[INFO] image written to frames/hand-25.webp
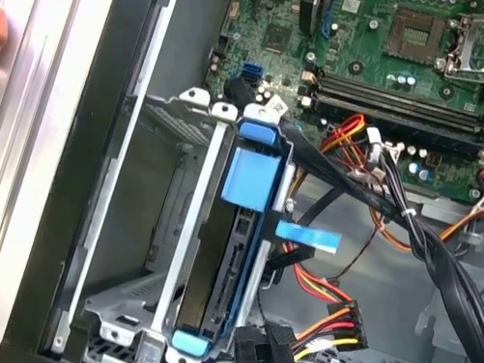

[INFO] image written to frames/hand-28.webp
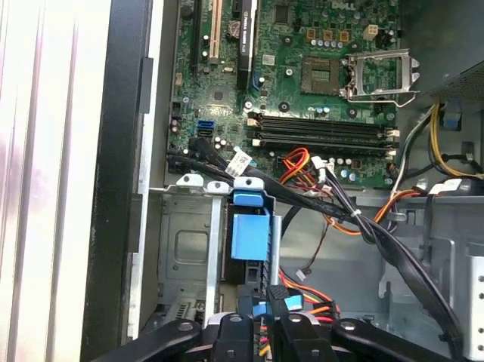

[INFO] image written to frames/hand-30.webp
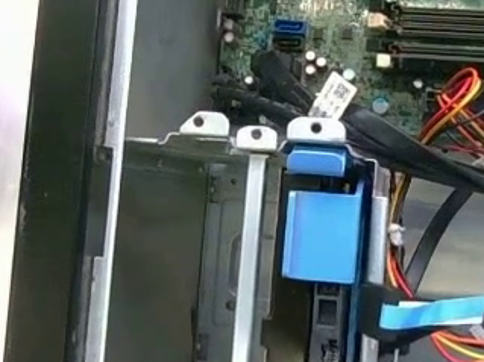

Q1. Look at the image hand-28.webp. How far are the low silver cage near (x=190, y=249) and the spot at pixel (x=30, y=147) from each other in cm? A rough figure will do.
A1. 21

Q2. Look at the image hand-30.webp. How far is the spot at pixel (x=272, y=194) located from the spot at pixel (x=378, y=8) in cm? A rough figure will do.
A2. 15

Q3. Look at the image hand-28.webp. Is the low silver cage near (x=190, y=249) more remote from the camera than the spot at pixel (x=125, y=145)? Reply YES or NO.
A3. YES.

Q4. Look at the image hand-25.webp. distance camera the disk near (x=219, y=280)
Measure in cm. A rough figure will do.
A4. 19

